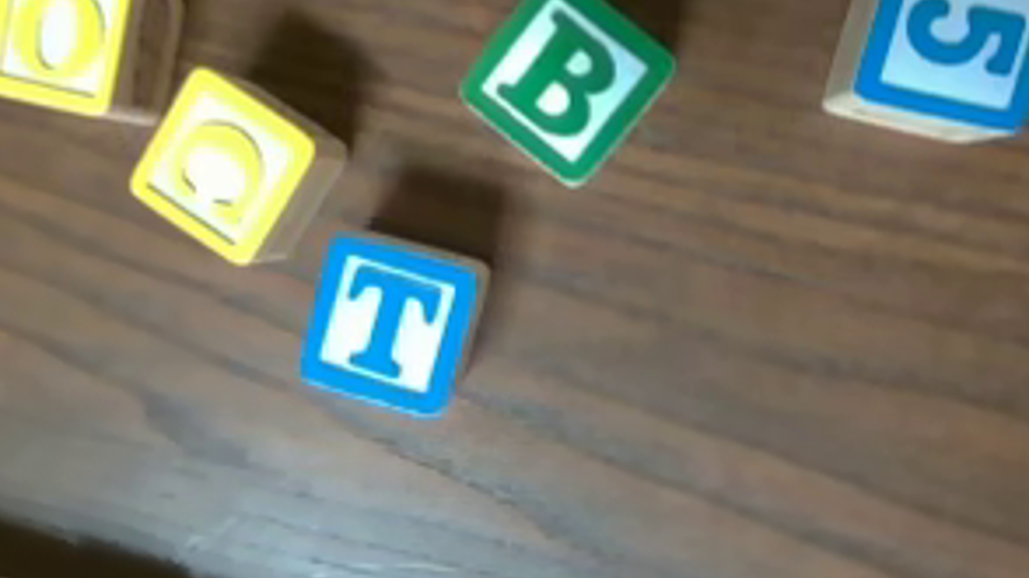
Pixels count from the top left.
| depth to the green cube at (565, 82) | 21.2cm |
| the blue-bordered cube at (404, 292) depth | 22.2cm |
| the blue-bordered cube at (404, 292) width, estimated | 3.0cm |
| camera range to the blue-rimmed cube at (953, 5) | 19.8cm |
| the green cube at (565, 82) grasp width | 3.1cm |
